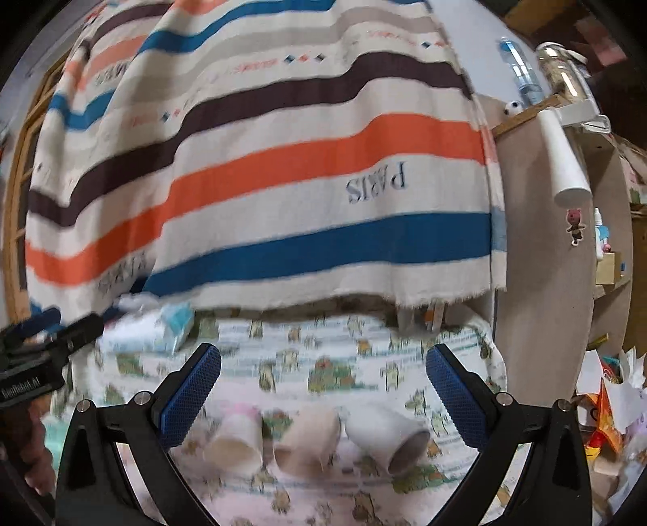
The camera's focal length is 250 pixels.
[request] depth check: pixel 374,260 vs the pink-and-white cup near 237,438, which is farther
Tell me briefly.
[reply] Looks like pixel 374,260.
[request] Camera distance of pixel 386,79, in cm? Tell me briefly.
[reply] Somewhere near 26.5 cm.
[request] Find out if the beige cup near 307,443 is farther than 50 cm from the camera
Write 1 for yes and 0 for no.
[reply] 0
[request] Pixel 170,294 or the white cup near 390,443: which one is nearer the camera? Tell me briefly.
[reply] Going with the white cup near 390,443.
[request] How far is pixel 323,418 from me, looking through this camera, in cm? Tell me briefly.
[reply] Estimated at 32.3 cm.
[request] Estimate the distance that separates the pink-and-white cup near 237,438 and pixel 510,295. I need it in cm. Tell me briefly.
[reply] Around 46.7 cm, point to point.
